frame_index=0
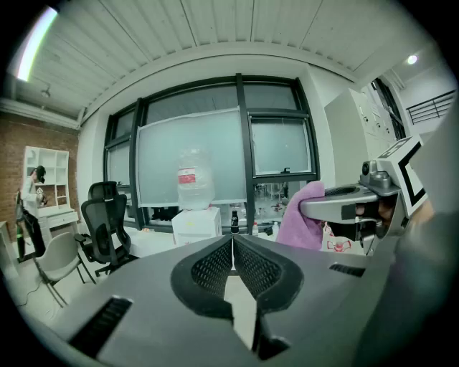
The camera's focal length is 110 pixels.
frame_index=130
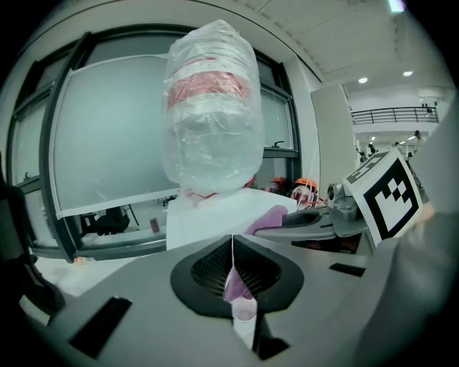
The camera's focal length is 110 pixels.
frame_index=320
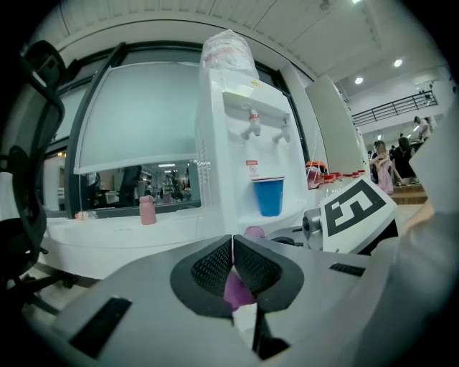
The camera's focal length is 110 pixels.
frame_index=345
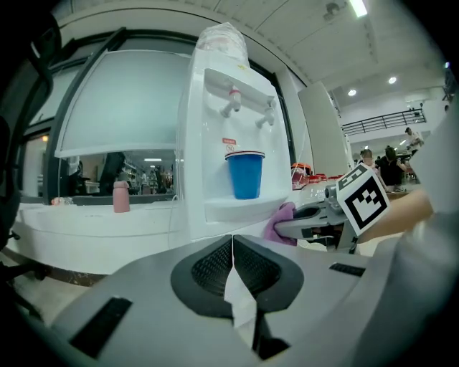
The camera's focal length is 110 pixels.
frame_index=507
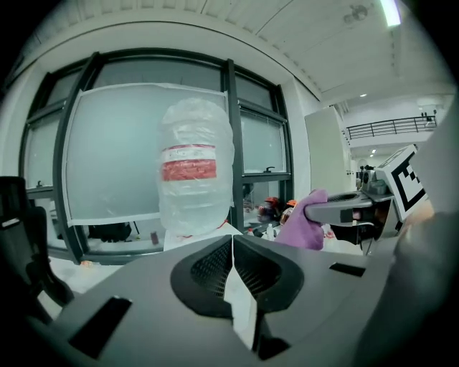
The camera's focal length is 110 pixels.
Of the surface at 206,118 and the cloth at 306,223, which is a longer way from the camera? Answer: surface at 206,118
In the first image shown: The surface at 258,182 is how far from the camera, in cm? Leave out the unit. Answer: 121.5
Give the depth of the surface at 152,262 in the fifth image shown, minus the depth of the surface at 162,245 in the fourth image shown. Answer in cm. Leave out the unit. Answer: -32.9
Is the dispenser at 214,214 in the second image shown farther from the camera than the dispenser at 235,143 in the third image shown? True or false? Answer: False.
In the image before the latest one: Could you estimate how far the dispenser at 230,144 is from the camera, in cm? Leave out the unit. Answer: 22.8
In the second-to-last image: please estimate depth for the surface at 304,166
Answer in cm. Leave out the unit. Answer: 115.7
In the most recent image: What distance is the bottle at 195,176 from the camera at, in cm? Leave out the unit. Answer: 28.2
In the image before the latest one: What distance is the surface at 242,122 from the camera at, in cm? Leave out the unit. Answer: 25.2
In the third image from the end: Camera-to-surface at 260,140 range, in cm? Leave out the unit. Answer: 27.7
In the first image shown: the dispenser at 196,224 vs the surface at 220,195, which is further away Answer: surface at 220,195
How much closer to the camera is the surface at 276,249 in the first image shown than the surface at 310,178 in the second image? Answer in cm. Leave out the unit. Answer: 111.4
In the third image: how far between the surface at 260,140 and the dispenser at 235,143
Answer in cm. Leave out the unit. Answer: 7.8
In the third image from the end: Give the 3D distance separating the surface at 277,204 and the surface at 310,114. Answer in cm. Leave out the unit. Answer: 170.3
